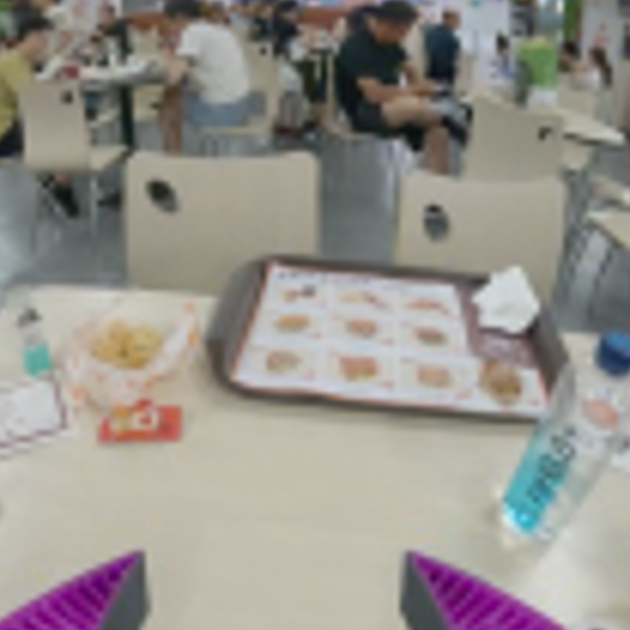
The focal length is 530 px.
Operator: Find a blue tint. Give the pixel, then the depth in inches.
Robot: (548, 469), 13.9 inches
